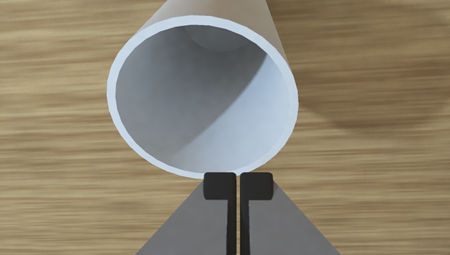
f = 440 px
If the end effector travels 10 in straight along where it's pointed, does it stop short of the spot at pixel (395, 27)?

no

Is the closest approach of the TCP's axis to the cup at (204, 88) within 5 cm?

yes

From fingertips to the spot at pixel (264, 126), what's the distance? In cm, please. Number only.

6.4

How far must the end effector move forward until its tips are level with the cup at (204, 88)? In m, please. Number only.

0.099

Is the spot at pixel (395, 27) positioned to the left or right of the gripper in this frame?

right

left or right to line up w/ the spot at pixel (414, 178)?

right

